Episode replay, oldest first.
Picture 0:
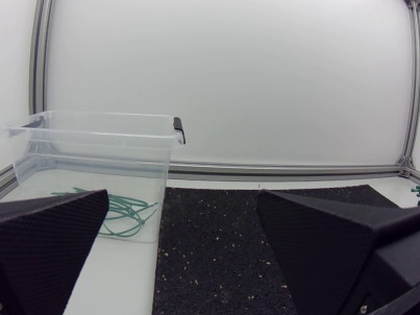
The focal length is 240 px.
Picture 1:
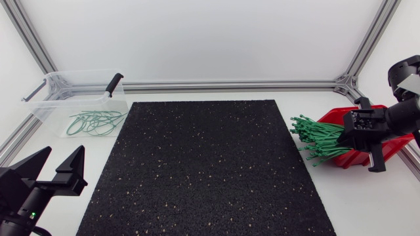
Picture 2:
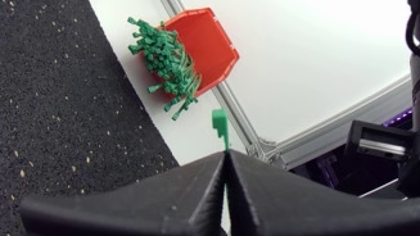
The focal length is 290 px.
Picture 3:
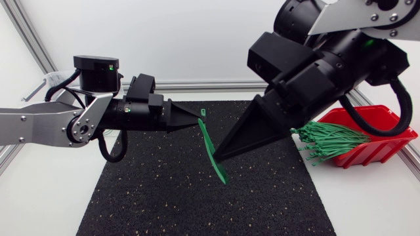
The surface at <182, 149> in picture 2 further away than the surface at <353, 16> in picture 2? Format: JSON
{"result": false}
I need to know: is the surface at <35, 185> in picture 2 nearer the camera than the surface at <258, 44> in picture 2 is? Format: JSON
{"result": true}
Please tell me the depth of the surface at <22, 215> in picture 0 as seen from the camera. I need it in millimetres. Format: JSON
{"result_mm": 46}
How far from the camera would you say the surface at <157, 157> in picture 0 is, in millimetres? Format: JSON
{"result_mm": 290}
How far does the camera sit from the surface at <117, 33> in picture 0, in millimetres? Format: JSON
{"result_mm": 516}
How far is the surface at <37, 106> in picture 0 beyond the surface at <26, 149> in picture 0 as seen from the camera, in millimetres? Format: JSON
{"result_mm": 233}
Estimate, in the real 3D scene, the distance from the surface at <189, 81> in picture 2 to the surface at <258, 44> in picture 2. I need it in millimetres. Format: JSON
{"result_mm": 354}
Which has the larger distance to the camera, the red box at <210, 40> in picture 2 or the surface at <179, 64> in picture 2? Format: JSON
{"result": "red box at <210, 40> in picture 2"}
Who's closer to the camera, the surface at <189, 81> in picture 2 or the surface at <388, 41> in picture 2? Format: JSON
{"result": "surface at <189, 81> in picture 2"}
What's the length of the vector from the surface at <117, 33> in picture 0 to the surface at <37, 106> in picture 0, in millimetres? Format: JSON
{"result_mm": 292}
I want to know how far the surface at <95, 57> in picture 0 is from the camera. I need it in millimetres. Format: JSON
{"result_mm": 526}
